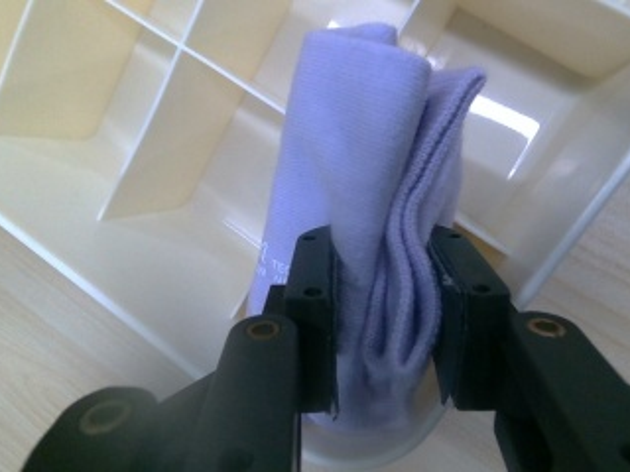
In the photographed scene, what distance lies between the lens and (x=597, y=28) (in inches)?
4.35

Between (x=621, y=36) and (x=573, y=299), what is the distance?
0.089 m

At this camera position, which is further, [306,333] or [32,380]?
[32,380]

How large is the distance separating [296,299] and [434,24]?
4.87 inches

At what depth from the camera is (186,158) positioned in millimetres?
171

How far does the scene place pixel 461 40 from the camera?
6.01 inches

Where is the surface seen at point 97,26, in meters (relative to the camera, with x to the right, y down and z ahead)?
(-0.085, -0.083, 0.173)

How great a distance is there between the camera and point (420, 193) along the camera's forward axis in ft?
0.297

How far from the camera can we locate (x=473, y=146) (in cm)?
15.5

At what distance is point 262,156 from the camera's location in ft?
0.590

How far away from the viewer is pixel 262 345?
0.218ft

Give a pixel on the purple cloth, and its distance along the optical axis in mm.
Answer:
(377, 197), 88 mm

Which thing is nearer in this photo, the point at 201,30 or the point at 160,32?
the point at 201,30

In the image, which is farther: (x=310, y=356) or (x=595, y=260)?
(x=595, y=260)

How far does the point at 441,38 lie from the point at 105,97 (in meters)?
0.147

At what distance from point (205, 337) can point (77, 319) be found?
13.3 centimetres

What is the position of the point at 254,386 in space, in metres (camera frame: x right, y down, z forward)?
(-0.008, 0.020, 0.058)

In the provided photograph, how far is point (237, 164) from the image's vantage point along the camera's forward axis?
7.24 inches
